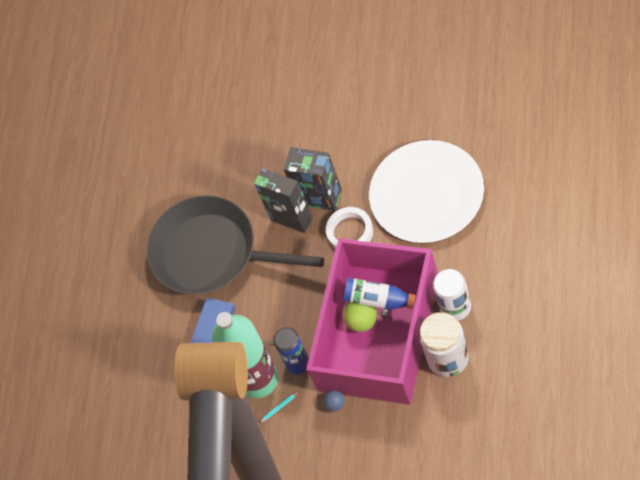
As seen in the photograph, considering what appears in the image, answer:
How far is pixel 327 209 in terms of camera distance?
375.1 cm

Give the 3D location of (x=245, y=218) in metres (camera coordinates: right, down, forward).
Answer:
(-0.163, -0.047, 3.736)

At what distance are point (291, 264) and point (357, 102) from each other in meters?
0.44

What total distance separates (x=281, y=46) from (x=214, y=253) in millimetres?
544

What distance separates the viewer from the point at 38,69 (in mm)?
4065

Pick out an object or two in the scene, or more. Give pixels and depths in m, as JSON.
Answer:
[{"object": "plate", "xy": [426, 191], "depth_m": 3.725}, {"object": "jar", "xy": [444, 344], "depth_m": 3.402}]

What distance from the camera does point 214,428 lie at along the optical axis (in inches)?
110.61

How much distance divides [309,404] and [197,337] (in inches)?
11.36

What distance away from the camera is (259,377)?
11.484ft

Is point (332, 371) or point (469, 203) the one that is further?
point (469, 203)

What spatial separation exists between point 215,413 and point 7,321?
1.10m

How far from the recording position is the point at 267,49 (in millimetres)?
3972

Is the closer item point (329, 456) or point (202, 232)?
point (329, 456)

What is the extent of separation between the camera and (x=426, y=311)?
3559 millimetres

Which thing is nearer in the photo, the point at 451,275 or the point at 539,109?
the point at 451,275

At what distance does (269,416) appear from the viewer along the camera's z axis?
3.56 meters

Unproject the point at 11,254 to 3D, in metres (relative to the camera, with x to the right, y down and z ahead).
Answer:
(-0.694, 0.033, 3.850)

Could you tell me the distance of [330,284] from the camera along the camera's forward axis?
11.603 feet
